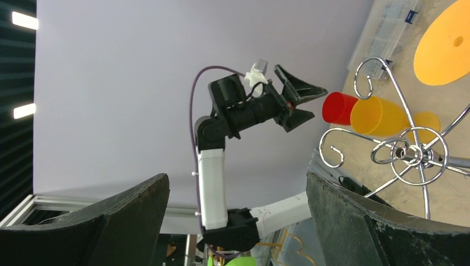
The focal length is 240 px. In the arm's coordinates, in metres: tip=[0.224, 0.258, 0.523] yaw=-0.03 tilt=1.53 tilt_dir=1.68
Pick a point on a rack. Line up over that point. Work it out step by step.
Rack: pixel (407, 152)
Going straight down, the gripper lands: right of the picture
Error right in the picture ≈ 0.002 m
Error up in the picture ≈ 0.048 m
Picture right, in the arm's axes = (cos(yaw), sin(yaw)) = (cos(-0.03), sin(-0.03)) = (1.000, -0.030)
Picture up, in the arm's axes = (-sin(yaw), cos(yaw)) = (0.030, 1.000)
Move = error right × picture right + error up × picture up = 0.002 × (1.000, -0.030) + 0.048 × (0.030, 1.000) = (0.003, 0.048) m
Goal = tip + move = (0.224, 0.258) + (0.003, 0.048) = (0.227, 0.306) m
Distance to move = √(0.003² + 0.048²) = 0.048 m
Lined up already (within 0.02 m)? 0.048 ≥ 0.02, so no
